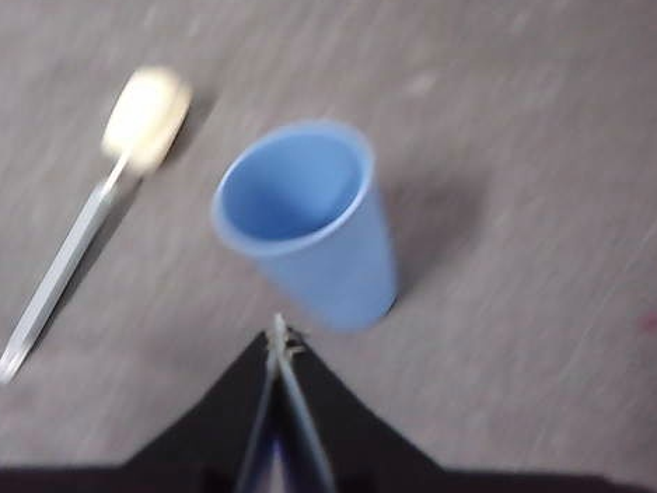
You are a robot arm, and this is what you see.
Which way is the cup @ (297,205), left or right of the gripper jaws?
In the photo, the cup @ (297,205) is found to the right of the gripper.
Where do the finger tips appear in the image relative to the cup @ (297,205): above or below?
The finger tips appear below the cup @ (297,205) in the image.
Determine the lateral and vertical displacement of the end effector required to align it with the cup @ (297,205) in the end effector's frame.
To line the gripper up with the cup @ (297,205) in its own frame, it should move 12 mm to the right and 52 mm down.
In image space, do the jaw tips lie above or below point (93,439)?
In the image, the jaw tips are above point (93,439).
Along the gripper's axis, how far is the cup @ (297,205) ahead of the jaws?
The approach depth from the fingertips to the cup @ (297,205) is about 239 mm.
